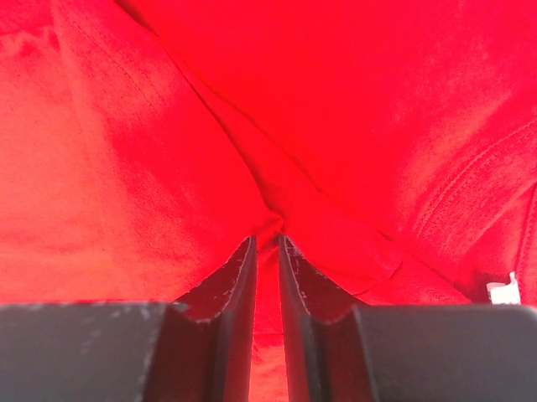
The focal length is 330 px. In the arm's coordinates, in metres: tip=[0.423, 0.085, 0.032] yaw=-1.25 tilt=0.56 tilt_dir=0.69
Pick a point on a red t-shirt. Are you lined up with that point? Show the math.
Red t-shirt: pixel (268, 230)
Spot straight below the gripper: (271, 233)
Error right in the picture ≈ -0.003 m
Error up in the picture ≈ 0.001 m
Picture right, in the arm's axes = (cos(yaw), sin(yaw)) = (cos(-1.25), sin(-1.25)) = (0.315, -0.949)
Picture up, in the arm's axes = (-sin(yaw), cos(yaw)) = (0.949, 0.315)
Move = error right · picture right + error up · picture up = -0.003 · (0.315, -0.949) + 0.001 · (0.949, 0.315) = (0.000, 0.003) m
New position = tip + move = (0.423, 0.085) + (0.000, 0.003) = (0.423, 0.088) m
Length of the move = √(0.000² + 0.003²) = 0.003 m
Lined up (within 0.02 m)? 0.003 < 0.02, so yes
